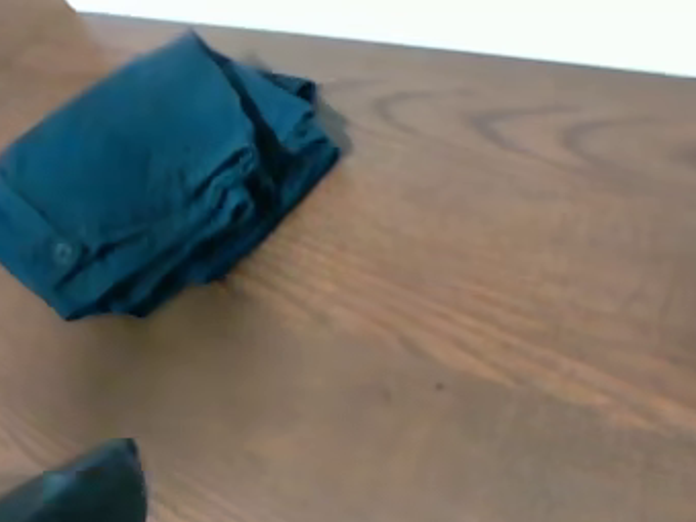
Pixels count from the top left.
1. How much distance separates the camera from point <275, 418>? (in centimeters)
50.9 centimeters
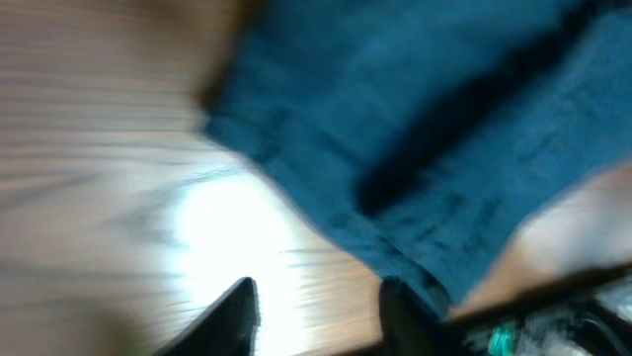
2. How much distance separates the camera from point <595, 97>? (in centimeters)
28.8 centimeters
